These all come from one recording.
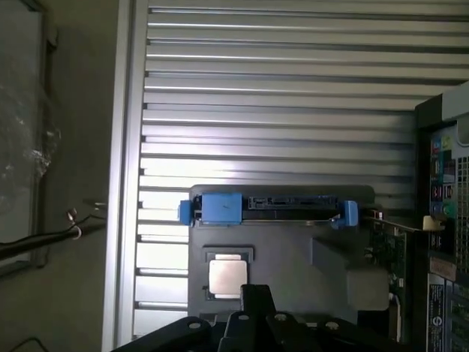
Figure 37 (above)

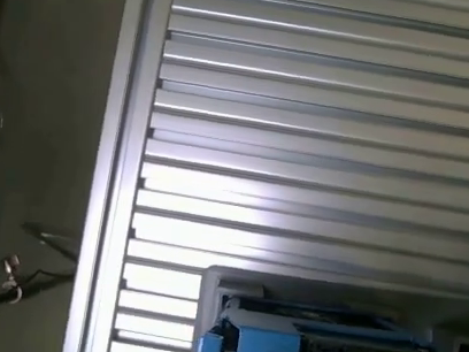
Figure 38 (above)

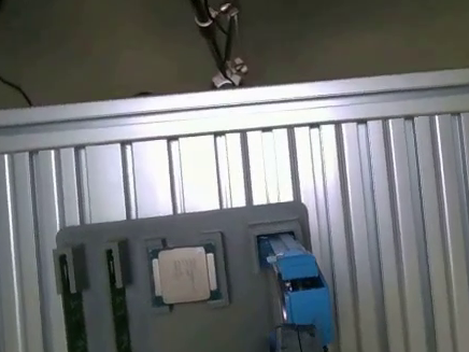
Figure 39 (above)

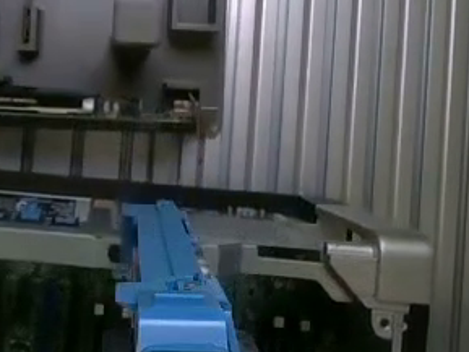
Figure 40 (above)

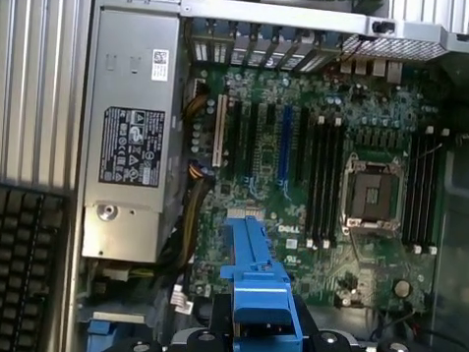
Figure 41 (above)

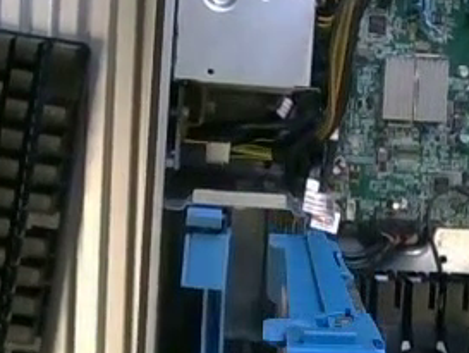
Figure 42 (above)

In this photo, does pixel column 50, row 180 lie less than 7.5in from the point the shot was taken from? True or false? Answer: false
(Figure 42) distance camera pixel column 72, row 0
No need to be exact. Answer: The depth is 19in.
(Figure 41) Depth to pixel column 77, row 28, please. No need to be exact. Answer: 19in from the camera.
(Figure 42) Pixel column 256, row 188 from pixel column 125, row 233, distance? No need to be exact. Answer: ~6in
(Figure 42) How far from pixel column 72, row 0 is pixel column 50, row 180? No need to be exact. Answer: Roughly 5in in a straight line.
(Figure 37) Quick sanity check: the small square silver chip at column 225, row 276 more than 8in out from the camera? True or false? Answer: true
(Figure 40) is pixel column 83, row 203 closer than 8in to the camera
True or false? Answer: false
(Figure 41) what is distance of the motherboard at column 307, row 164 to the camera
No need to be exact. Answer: Depth: 19in.
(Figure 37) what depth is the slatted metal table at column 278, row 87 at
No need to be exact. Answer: 14in.
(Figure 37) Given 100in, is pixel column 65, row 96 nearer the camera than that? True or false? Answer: true
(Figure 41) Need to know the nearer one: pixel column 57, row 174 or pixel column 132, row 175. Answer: Going with pixel column 132, row 175.
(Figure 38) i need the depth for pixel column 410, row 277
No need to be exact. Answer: Depth: 13in.
